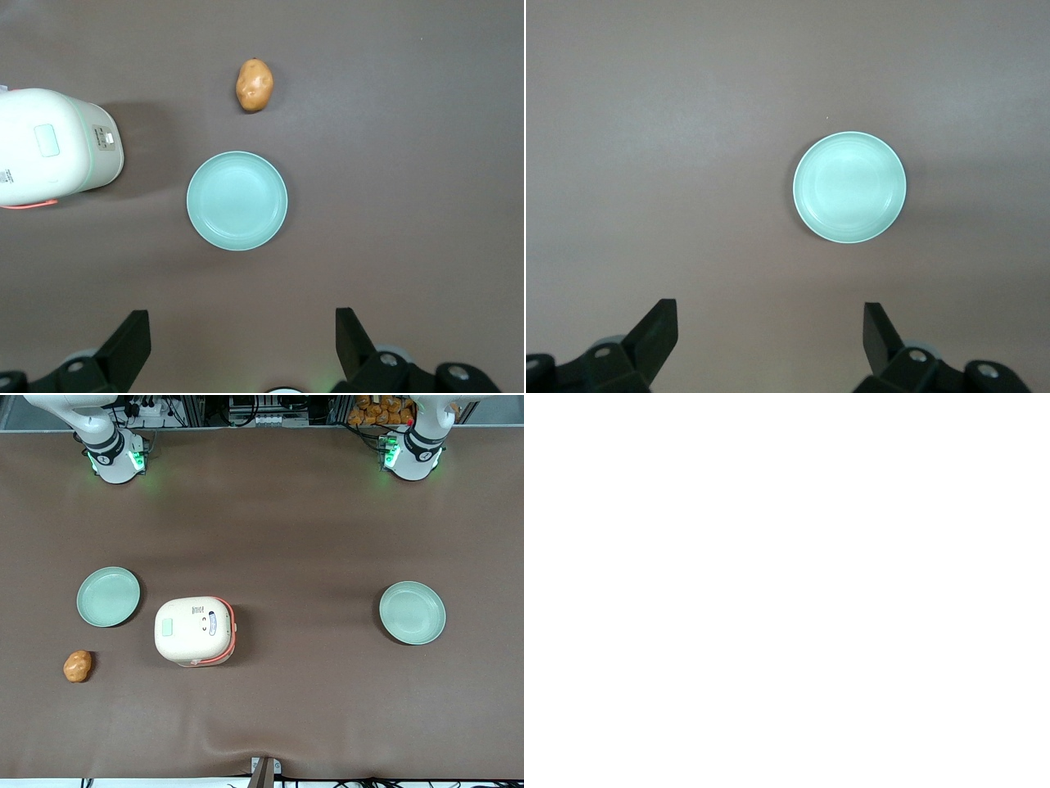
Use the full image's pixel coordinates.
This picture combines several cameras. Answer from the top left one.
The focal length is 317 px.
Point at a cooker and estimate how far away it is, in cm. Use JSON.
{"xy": [49, 147], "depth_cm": 45.0}
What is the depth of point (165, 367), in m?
0.695
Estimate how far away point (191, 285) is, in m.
0.670
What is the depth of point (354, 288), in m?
0.677
